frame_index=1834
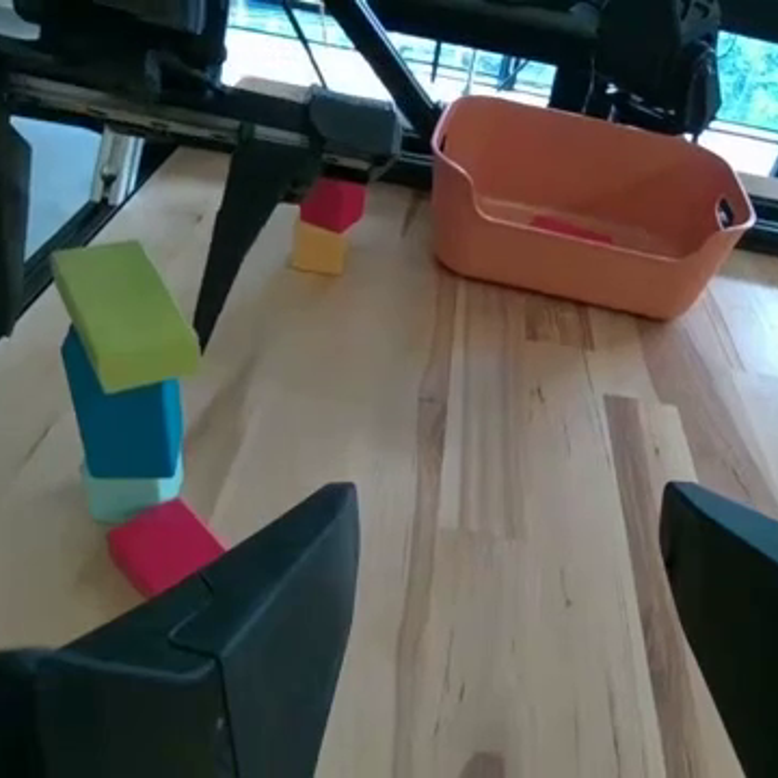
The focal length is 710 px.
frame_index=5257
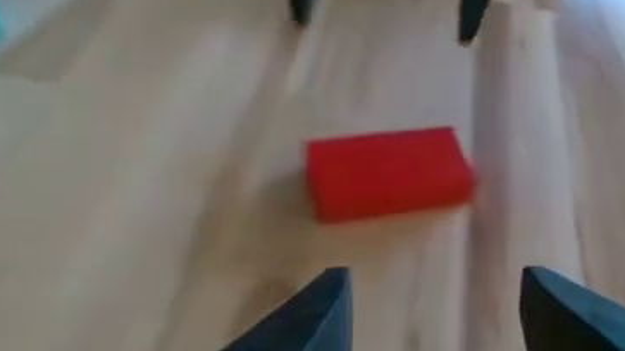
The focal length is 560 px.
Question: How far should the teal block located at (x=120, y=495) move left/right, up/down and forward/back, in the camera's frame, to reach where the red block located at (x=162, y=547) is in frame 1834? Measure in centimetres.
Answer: Right 2 cm, down 2 cm, back 1 cm.

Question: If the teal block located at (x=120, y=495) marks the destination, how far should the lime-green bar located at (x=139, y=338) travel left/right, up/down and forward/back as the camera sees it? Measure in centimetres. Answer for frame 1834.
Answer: Left 3 cm, down 6 cm, forward 6 cm.

